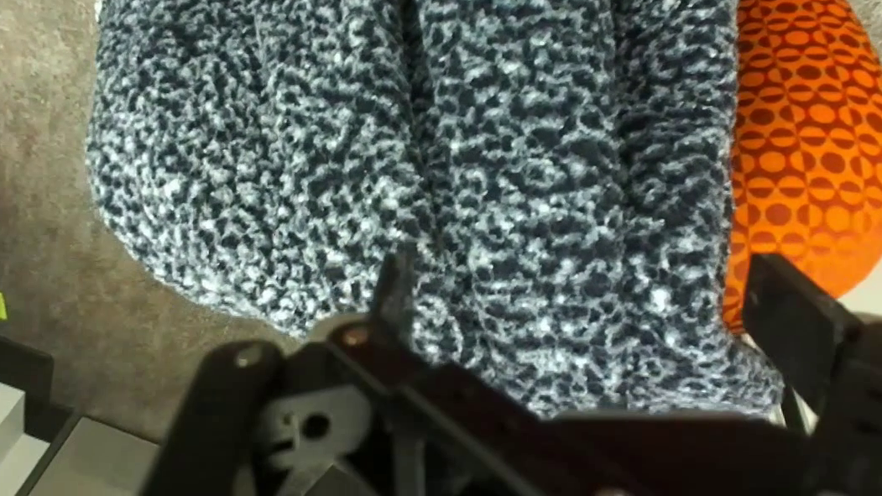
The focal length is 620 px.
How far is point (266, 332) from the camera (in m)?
2.015
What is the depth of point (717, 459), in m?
0.087
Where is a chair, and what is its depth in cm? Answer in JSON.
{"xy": [818, 136], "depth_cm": 31.6}
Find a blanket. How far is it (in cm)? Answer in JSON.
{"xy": [470, 126], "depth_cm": 28.5}
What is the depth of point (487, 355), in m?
0.287
